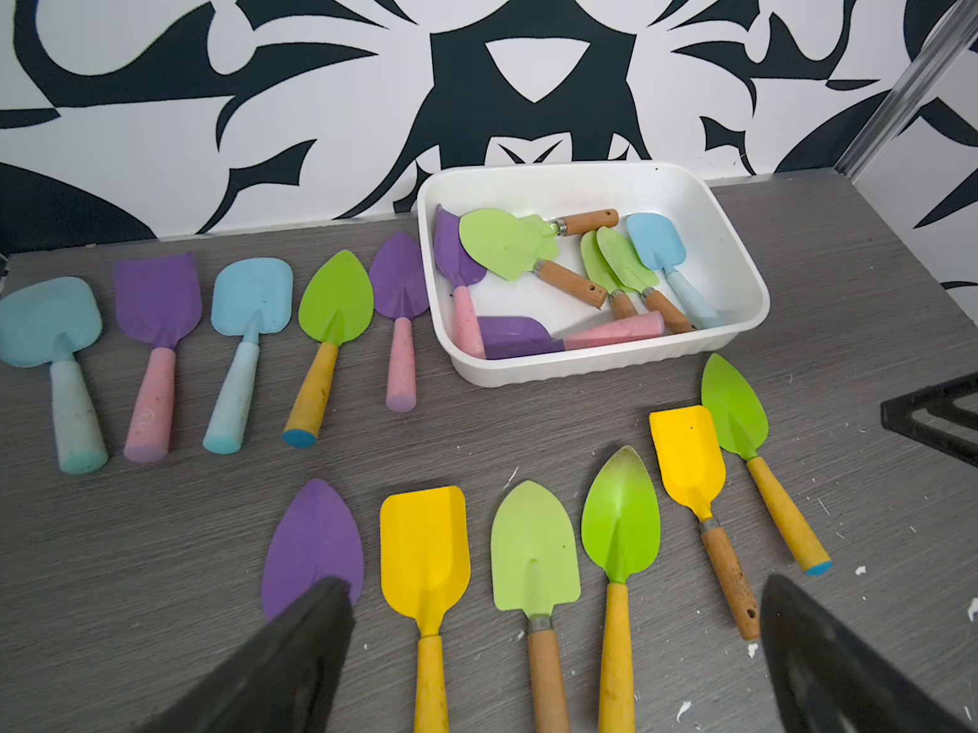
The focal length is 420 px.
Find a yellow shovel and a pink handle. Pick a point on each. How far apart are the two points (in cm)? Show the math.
Yellow shovel: at (426, 550), depth ≈ 33.4 cm
Pink handle: at (148, 439), depth ≈ 33.1 cm
Gap in the image plane ≈ 23.3 cm
Depth gap = 33.4 − 33.1 = 0.3 cm
Total distance = √(gap in the image plane² + depth gap²) = √(23.3² + 0.3²) = 23.3 cm
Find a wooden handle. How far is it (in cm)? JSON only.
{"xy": [741, 600], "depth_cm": 34.0}
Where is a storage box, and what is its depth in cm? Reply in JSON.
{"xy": [552, 190], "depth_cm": 52.5}
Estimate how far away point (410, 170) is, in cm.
52.5
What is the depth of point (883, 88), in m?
0.668
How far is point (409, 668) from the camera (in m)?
0.309
